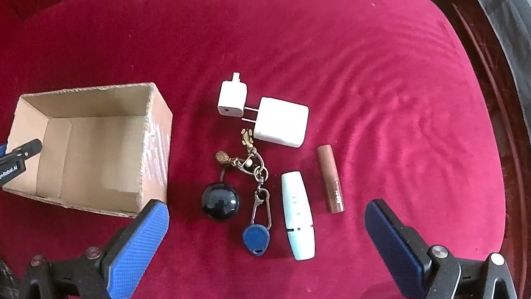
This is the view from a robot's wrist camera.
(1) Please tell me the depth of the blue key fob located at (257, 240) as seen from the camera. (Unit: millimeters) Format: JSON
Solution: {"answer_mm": 216}
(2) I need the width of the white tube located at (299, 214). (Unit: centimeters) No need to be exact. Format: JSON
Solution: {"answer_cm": 3}
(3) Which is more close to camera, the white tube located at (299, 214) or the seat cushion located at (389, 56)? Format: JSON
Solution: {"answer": "white tube"}
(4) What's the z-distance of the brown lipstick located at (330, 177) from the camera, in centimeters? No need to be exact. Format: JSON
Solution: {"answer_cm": 24}
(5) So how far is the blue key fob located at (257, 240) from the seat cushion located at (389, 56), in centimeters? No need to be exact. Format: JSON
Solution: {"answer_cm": 31}
